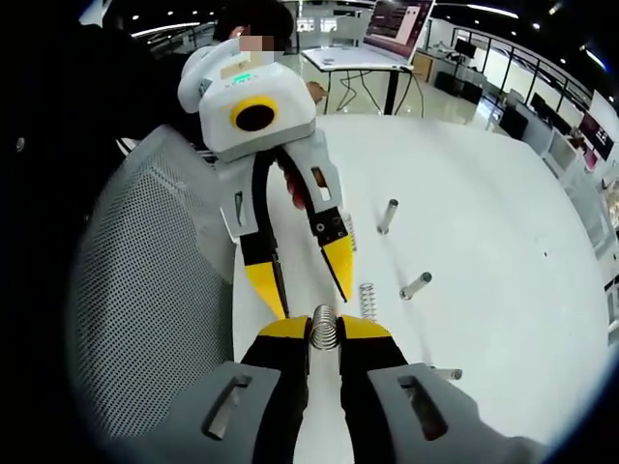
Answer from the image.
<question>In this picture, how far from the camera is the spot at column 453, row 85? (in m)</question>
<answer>Roughly 2.751 meters.</answer>
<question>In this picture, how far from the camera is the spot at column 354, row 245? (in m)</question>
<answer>Roughly 0.260 meters.</answer>
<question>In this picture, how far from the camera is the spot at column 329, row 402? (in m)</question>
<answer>Roughly 0.153 meters.</answer>
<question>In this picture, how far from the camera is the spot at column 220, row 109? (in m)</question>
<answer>Roughly 0.085 meters.</answer>
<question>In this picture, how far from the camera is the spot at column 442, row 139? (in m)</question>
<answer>Roughly 0.427 meters.</answer>
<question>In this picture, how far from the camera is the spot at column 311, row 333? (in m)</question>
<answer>Roughly 0.105 meters.</answer>
